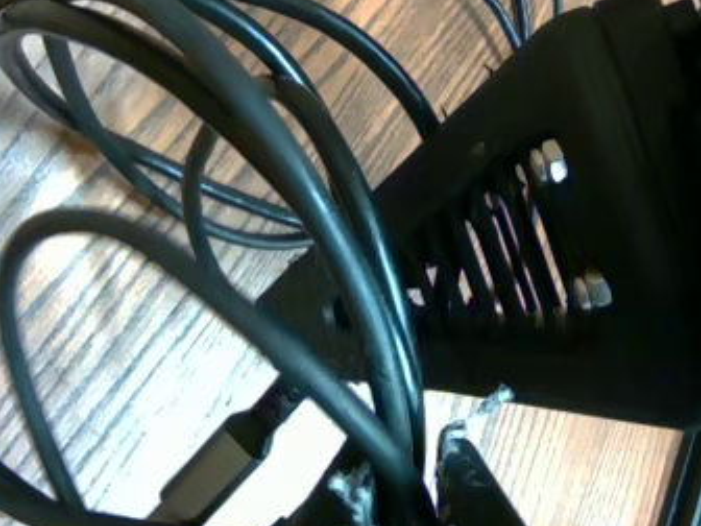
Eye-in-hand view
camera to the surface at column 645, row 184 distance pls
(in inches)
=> 3.7 in
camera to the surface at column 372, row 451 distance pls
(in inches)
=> 3.0 in
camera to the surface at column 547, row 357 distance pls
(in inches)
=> 4.3 in
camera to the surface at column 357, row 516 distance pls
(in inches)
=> 2.8 in
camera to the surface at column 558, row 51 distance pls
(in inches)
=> 3.8 in
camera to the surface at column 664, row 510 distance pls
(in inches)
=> 15.3 in
